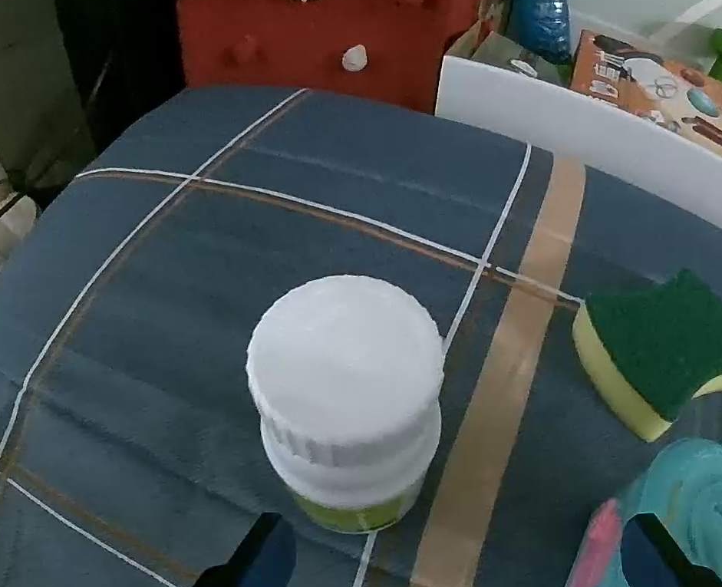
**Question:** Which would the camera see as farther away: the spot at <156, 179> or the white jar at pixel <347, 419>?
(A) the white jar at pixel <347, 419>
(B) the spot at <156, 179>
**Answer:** B

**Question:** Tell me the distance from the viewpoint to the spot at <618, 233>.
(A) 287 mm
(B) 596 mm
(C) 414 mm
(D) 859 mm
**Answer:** A

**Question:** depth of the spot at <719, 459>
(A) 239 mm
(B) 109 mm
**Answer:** B

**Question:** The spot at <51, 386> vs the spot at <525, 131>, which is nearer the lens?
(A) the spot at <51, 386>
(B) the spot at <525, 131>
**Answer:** A

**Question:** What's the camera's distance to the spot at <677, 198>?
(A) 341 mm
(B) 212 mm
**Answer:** A

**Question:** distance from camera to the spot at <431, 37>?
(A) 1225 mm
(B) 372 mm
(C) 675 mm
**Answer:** B

